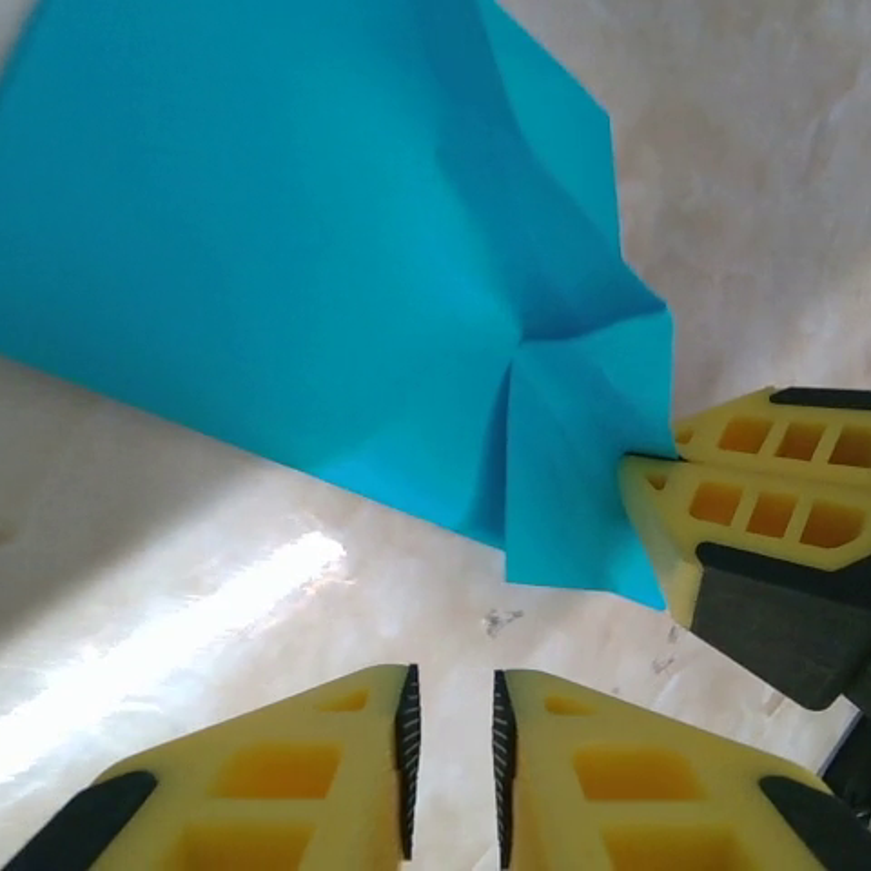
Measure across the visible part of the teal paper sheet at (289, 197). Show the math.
True size ≈ 13.4 cm
Edge pixels: (4, 73), (669, 364)
Size in the image = √((669 − 4)² + (364 − 73)²) = 726 px
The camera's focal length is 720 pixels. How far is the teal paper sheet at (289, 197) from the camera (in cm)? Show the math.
Distance from the camera = focal length × true size ÷ size in the image = 720 × 13.4 ÷ 726 = 13.3 cm
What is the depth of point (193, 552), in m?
0.118
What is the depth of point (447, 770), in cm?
16.6
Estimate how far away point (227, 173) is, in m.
0.112
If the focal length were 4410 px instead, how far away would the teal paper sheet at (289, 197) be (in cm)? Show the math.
Distance from the camera = focal length × true size ÷ size in the image = 4410 × 13.4 ÷ 726 = 81.4 cm
